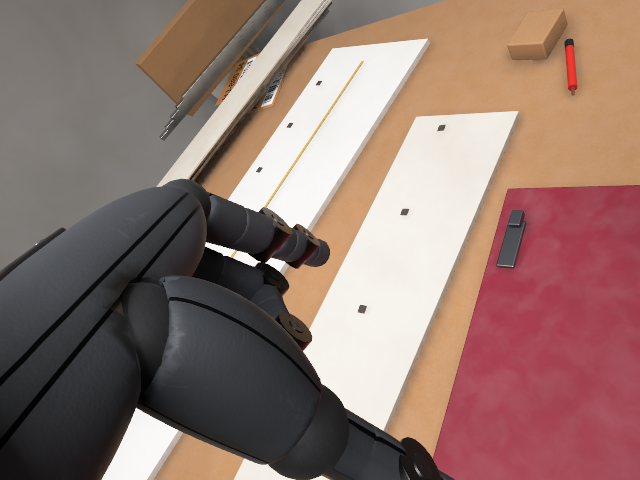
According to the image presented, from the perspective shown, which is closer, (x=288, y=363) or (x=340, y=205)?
(x=288, y=363)

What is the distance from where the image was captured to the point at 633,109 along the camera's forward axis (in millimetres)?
815

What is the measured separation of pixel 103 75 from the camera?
2.083 meters

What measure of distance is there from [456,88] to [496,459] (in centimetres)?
79.8

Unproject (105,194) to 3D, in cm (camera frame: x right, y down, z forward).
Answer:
(-95.5, -20.3, 211.2)

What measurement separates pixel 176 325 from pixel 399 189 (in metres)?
0.961

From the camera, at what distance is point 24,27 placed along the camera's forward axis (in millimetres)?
1848

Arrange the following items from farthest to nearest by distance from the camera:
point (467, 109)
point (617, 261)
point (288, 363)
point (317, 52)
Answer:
point (317, 52), point (467, 109), point (617, 261), point (288, 363)

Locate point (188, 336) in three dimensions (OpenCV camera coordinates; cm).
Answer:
(-2.1, 1.6, 7.6)

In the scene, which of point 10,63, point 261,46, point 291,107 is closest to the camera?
point 291,107

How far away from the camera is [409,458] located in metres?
0.105

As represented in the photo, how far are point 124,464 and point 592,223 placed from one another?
103.6 cm

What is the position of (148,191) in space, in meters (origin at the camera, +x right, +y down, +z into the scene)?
(-0.039, -0.011, 0.107)

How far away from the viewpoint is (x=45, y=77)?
6.270ft

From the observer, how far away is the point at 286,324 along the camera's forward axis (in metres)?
0.135

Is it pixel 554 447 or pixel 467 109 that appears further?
pixel 467 109

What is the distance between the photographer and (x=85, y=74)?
6.647ft

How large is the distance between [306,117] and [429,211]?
59.0cm

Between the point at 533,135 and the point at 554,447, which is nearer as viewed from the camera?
the point at 554,447

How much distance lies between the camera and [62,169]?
77.72 inches

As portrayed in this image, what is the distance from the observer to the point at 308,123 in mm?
1349

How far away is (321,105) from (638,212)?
87.5 cm

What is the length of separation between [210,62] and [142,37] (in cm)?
68.8
